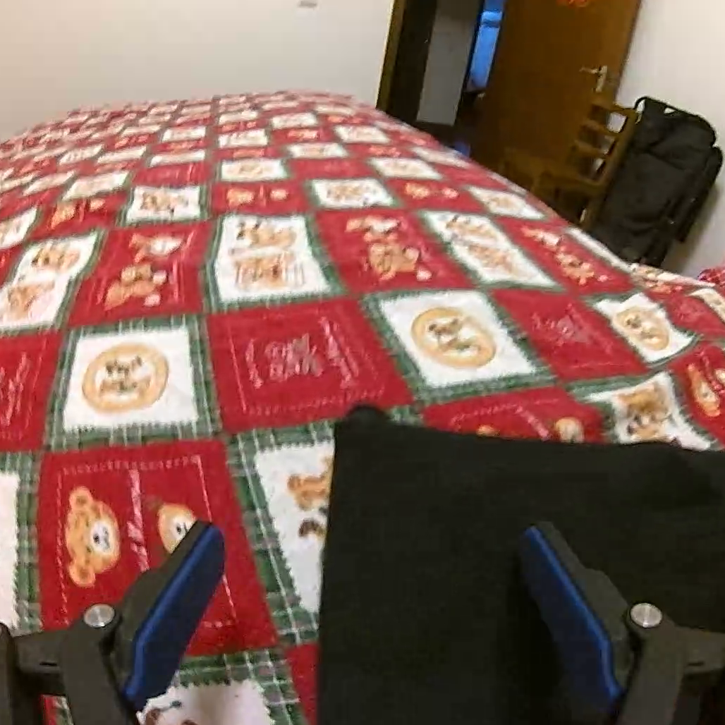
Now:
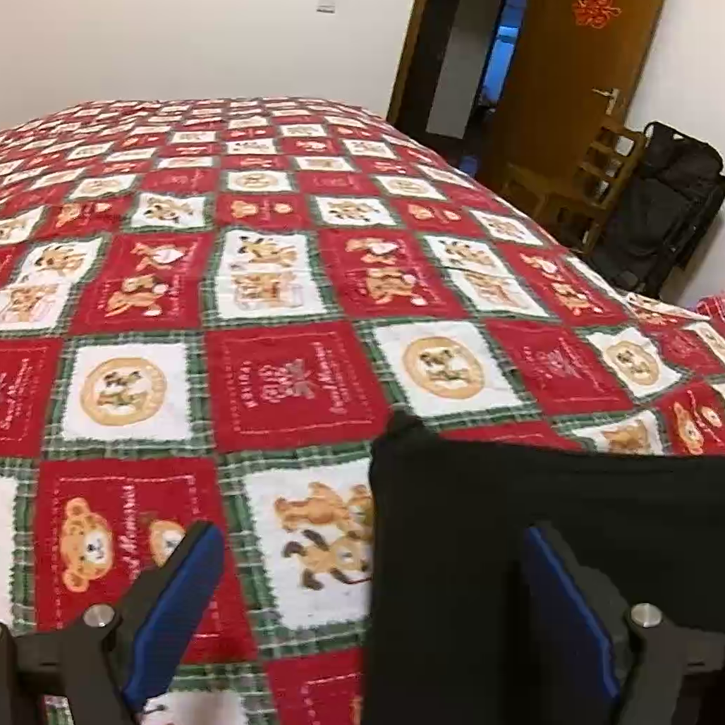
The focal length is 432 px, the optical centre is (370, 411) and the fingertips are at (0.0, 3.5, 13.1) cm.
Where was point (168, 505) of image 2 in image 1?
[175, 489]
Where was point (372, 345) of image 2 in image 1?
[379, 319]
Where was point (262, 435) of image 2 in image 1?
[270, 413]
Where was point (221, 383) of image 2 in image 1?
[225, 364]
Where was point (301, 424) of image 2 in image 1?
[311, 399]
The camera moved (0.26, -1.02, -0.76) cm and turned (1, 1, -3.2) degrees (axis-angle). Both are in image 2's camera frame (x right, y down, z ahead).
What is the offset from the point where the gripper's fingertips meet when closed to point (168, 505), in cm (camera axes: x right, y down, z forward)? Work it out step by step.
In image 1: (175, 489)
Lens distortion: too large to triangulate
Depth ≈ 17.2 cm
Right of the camera ≈ -8.9 cm
Down from the camera ≈ 4.1 cm
Offset = (right, down, depth) - fingertips = (-8.9, 4.1, 17.2) - (0.0, 3.5, 13.1) = (-8.9, 0.6, 4.1) cm
Would the fingertips close on that exact spot? no
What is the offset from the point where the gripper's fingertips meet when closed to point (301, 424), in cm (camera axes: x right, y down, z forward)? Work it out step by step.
In image 1: (311, 399)
Lens distortion: small
With the camera's turn undone = (311, 399) rotated by (-1, -1, 3.2) degrees = (304, 403)
Shift in y = 403 - 424 = -21 px
Pixels from centre = 403 - 411 = -8 px
Depth = (focal length · move down - pixels from centre · move ahead) / shift = (432 · (-1.02) - (-8) · (-0.76)) / (-21) = (-440.64 - 6.08) / (-21) = -446.72 / (-21) = 21.3 cm
Right of the camera = (x - centre x) · depth / focal length = (301 - 370) · 21.3 / 432 = -3.4 cm
Down from the camera = (y - centre y) · depth / focal length = (424 - 411) · 21.3 / 432 = 0.6 cm
Offset = (right, down, depth) - fingertips = (-3.4, 0.6, 21.3) - (0.0, 3.5, 13.1) = (-3.4, -2.9, 8.2) cm
Would the fingertips close on that exact spot? no
